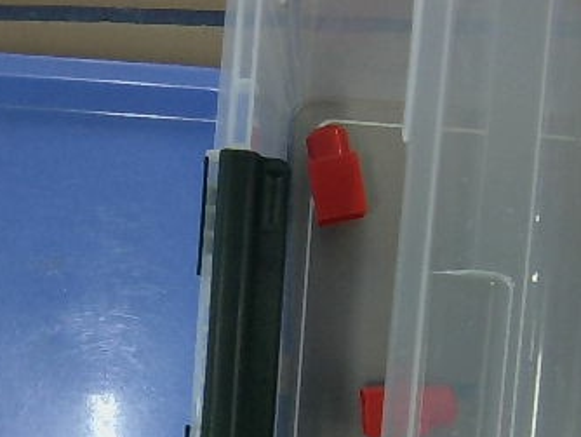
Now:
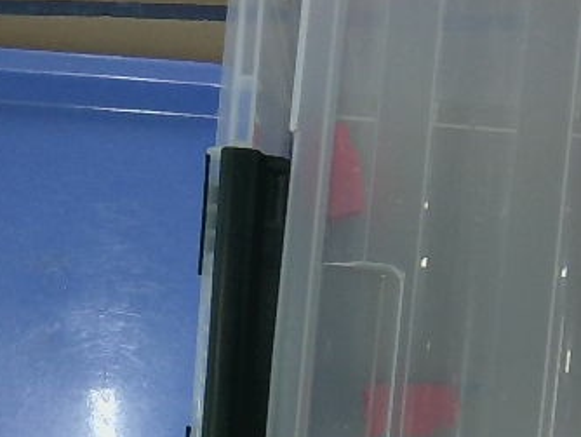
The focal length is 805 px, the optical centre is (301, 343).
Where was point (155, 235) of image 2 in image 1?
[154, 238]
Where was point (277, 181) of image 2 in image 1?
[275, 183]
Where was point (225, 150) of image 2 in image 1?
[224, 152]
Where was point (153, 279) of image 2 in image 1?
[153, 281]
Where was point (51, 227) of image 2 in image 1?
[51, 230]
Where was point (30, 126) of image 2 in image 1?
[30, 130]
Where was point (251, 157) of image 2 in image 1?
[249, 159]
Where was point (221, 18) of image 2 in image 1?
[219, 23]
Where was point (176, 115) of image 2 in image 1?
[175, 119]
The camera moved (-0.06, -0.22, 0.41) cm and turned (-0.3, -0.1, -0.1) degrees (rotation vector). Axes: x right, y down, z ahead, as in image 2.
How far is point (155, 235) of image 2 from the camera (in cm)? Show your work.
In image 1: (154, 238)
Lens distortion: small
Without the rotation = (154, 238) rotated by (0.3, 0.1, 0.1) degrees = (156, 233)
Parallax in y = 233 − 235 = -2 px, too small to triangulate
Depth ≈ 52.2 cm
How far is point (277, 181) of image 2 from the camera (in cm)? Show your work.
In image 1: (275, 183)
Lens distortion: small
Without the rotation = (275, 183) rotated by (0.3, 0.1, 0.1) degrees = (277, 179)
Parallax in y = 179 − 181 = -2 px, too small to triangulate
Depth ≈ 35.5 cm
